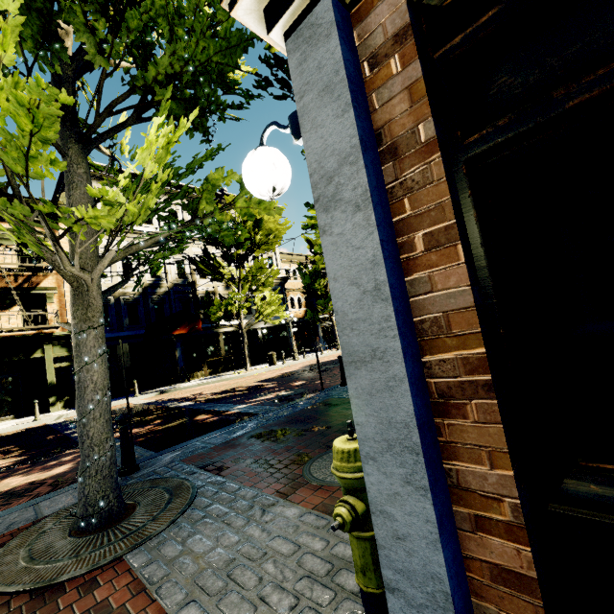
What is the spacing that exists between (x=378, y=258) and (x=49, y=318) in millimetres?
19953

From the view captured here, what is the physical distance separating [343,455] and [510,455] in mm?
784

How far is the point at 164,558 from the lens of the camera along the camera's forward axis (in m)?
2.49

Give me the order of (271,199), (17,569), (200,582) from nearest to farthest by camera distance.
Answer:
(271,199), (200,582), (17,569)

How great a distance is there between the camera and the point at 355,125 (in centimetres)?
131

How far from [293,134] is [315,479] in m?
3.28

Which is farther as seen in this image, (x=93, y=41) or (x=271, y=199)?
(x=93, y=41)

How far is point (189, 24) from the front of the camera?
3.53m

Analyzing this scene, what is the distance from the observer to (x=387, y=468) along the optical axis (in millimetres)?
1292

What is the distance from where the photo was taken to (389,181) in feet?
4.55

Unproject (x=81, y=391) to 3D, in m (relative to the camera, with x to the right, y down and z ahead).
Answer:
(-2.45, 0.92, 3.33)

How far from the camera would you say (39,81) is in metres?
1.57

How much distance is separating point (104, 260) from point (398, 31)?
2919 millimetres

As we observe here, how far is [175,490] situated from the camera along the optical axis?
147 inches

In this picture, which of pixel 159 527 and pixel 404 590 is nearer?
pixel 404 590

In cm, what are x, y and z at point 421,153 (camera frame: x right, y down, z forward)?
(48, -64, 128)

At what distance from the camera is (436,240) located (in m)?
1.26

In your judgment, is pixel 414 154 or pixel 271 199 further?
pixel 271 199

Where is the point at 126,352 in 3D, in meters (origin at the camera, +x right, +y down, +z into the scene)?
(-3.06, 0.77, 5.19)

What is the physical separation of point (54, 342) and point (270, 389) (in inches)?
481

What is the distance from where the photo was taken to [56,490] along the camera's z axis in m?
4.83

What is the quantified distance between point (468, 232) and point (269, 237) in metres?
17.7

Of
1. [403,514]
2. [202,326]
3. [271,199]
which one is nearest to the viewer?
[403,514]
